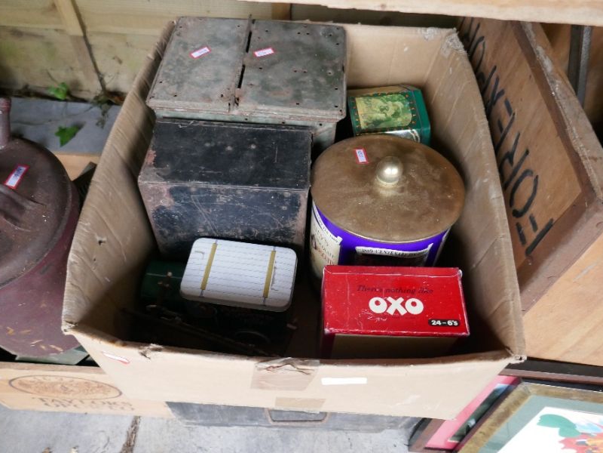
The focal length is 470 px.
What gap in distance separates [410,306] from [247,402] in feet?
1.23

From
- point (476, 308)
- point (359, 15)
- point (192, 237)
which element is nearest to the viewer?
point (476, 308)

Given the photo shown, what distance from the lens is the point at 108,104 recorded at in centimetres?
202

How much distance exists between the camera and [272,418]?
119 cm

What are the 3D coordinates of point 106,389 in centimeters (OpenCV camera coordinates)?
(-49, 41, 119)

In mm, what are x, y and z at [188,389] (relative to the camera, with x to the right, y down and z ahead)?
(-208, 300, 874)

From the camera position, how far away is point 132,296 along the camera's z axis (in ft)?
3.53

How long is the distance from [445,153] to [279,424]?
2.62ft

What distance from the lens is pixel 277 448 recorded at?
1.36 m

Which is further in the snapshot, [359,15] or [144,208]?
[359,15]

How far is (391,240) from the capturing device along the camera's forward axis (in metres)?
0.88

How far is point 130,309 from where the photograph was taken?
100 cm

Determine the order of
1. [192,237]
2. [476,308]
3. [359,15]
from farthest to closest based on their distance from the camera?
[359,15] > [192,237] > [476,308]

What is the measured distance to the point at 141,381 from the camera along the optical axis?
33.8 inches

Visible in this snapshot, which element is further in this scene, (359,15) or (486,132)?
(359,15)

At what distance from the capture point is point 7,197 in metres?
0.86

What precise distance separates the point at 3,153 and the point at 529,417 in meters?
1.28

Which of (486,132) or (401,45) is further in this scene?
(401,45)

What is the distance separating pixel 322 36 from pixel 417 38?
0.24 m

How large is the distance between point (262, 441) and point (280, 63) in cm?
104

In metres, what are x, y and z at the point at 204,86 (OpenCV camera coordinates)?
(-0.21, -0.30, 1.02)

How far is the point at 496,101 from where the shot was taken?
1054mm

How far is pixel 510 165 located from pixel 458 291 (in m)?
0.30
